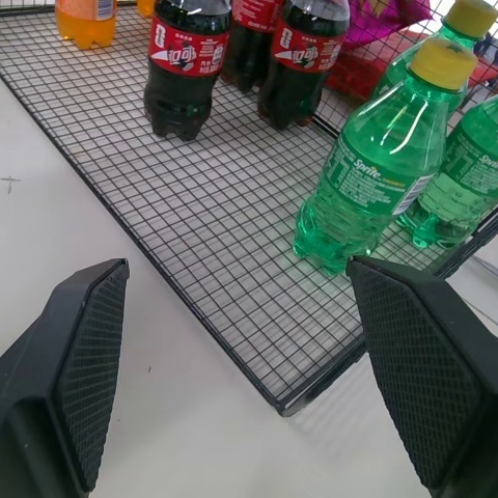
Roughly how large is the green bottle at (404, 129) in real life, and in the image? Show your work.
Real size ≈ 16.4 cm
Endpoints: (302, 257), (468, 50)
Size in the image = √((468 - 302)² + (257 - 50)²) = 265 px
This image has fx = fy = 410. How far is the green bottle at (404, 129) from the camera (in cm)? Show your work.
Distance from the camera = focal length · real size / size in the image = 410 · 16.4 / 265 = 25.4 cm
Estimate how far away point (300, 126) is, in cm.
44.2
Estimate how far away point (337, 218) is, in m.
0.275
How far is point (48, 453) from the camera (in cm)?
6.3
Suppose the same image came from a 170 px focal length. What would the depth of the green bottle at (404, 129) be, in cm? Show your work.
Distance from the camera = focal length · real size / size in the image = 170 · 16.4 / 265 = 10.5 cm
